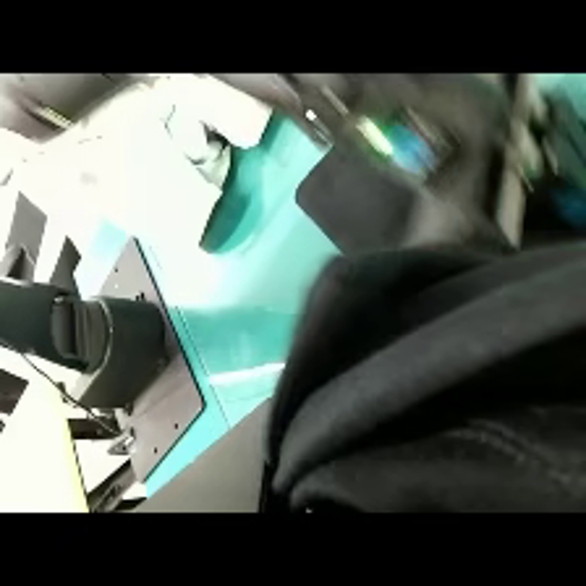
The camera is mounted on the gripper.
pixel (265, 346) or pixel (189, 385) in front = Pixel (265, 346)
measured distance pixel (336, 234) to pixel (189, 385) = 0.262 m
deeper of pixel (336, 234) and pixel (105, 307) = Pixel (105, 307)
